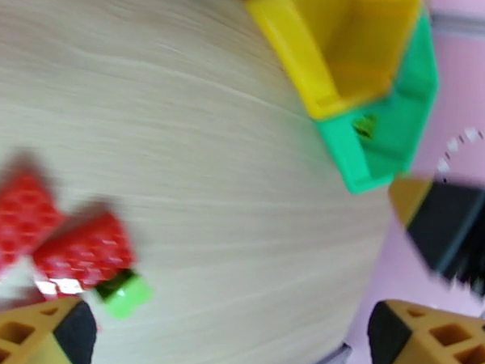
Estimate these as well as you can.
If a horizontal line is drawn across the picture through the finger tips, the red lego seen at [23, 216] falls above it.
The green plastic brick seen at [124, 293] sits 12.4 cm from the gripper's fingertips.
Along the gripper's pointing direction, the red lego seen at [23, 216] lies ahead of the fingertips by 6.1 cm.
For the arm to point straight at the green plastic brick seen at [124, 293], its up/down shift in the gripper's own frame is 7.7 cm down.
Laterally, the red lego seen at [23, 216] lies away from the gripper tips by 10.9 cm to the left.
